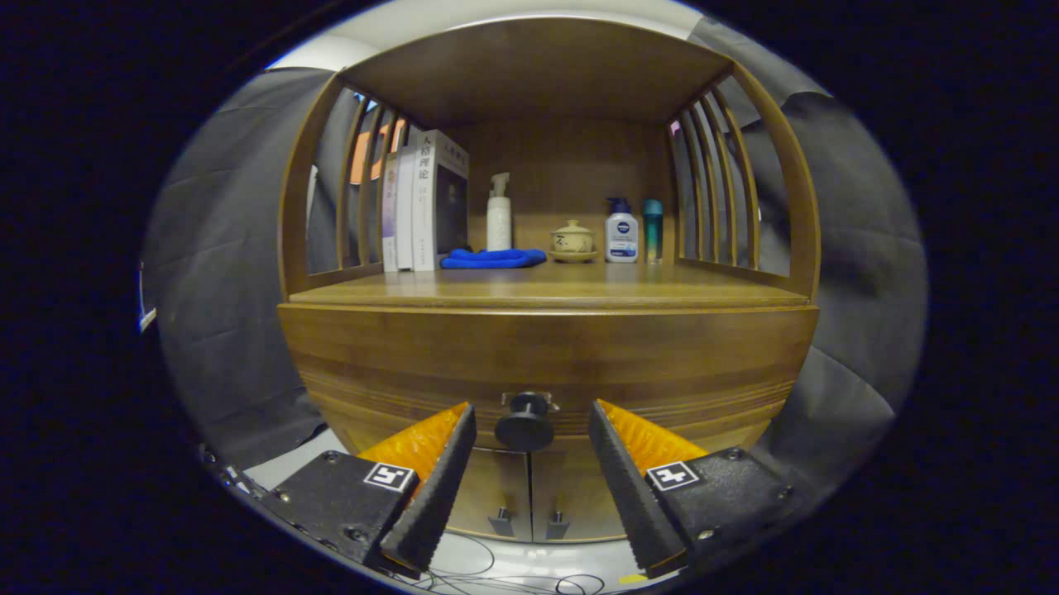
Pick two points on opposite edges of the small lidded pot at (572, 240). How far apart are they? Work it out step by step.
Real size ≈ 7.0 cm
Edge pixels: (552, 241), (594, 241)
Apparent size = 594 − 552 = 42 px
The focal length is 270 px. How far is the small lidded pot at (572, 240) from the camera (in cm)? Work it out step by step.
Distance = focal length × real size ÷ apparent size = 270 × 7.0 ÷ 42 = 45.0 cm
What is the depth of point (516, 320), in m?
0.173
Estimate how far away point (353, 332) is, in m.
0.189
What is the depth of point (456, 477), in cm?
8.8
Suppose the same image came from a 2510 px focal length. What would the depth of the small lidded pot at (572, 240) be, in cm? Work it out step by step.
Distance = focal length × real size ÷ apparent size = 2510 × 7.0 ÷ 42 = 418.3 cm
